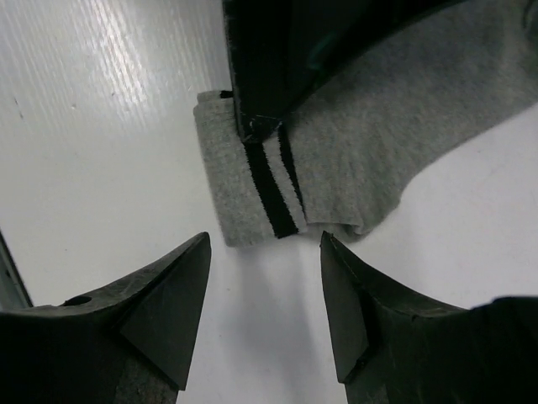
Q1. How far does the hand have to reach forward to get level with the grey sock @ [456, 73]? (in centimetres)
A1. 10.4 centimetres

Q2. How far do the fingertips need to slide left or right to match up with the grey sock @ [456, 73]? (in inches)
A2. 4.5 inches to the right

